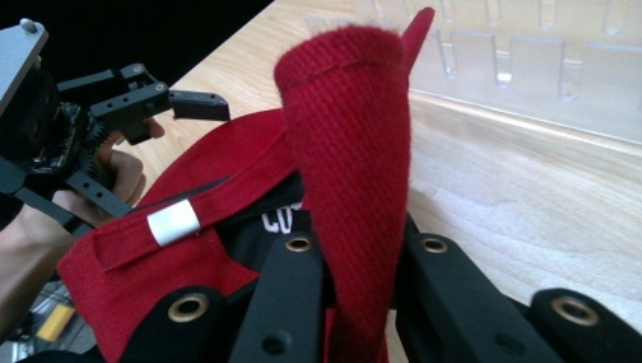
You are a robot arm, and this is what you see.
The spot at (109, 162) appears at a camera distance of 21 cm.
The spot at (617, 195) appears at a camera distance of 19 cm.
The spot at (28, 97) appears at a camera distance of 17 cm.
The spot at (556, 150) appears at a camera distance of 22 cm.
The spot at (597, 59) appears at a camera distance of 19 cm.
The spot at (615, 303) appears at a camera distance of 16 cm.
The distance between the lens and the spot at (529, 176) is 22 cm.
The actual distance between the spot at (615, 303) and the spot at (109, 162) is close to 30 cm.
